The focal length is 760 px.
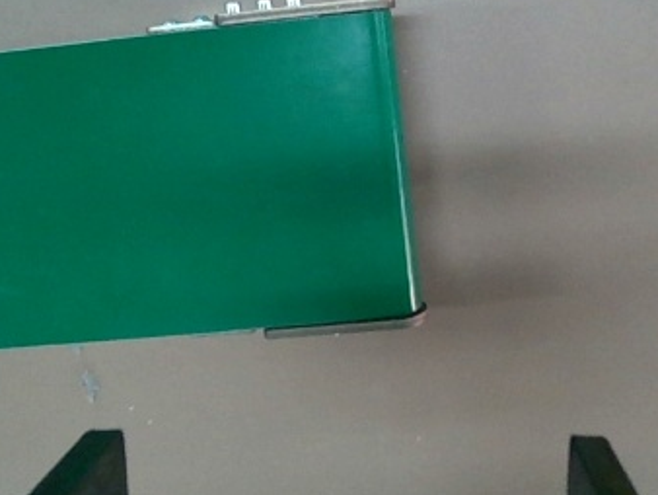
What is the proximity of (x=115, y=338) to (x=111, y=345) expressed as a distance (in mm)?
93

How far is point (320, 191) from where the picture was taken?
364mm

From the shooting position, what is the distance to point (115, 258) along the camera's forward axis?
15.13 inches

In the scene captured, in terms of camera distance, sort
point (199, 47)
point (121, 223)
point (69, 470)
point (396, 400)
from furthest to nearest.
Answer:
point (396, 400) → point (121, 223) → point (199, 47) → point (69, 470)

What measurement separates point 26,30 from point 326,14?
0.629 feet

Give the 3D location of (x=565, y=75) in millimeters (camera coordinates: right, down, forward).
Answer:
(129, -94, 396)

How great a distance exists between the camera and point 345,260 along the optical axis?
373 mm

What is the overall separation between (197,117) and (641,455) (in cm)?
33.4

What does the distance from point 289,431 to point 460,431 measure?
4.21 inches

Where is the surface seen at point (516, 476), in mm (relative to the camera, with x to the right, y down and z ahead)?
(119, 143, 476)

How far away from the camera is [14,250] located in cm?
39.0

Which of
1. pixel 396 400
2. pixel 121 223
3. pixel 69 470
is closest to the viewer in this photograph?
pixel 69 470

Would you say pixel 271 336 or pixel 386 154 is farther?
pixel 271 336

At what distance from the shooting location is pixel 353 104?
350 millimetres

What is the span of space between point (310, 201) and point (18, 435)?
278mm

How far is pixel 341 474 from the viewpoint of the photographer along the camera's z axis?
0.492 meters

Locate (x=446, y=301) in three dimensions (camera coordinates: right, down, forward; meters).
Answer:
(0.070, 0.031, 0.445)

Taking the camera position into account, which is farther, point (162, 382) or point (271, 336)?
point (162, 382)

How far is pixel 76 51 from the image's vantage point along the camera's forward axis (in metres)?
0.358

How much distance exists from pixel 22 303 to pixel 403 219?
0.196m

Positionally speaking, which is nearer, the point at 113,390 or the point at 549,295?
the point at 549,295

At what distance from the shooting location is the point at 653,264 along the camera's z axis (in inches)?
16.59

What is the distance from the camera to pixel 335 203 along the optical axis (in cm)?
36.5
